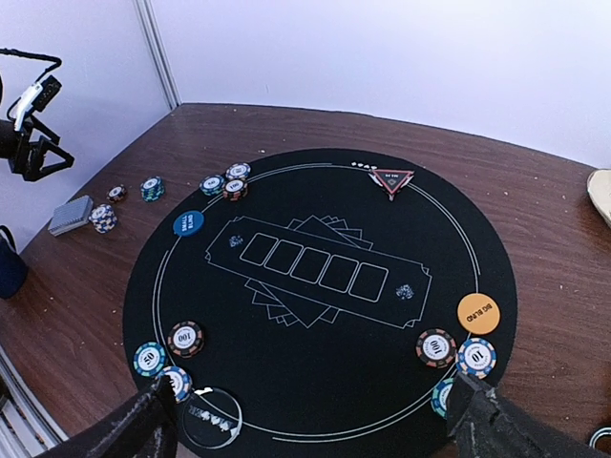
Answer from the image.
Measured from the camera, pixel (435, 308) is 12.5 inches away.
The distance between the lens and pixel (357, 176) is 18.9 inches.
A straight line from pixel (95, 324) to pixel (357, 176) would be 16.7 inches long.
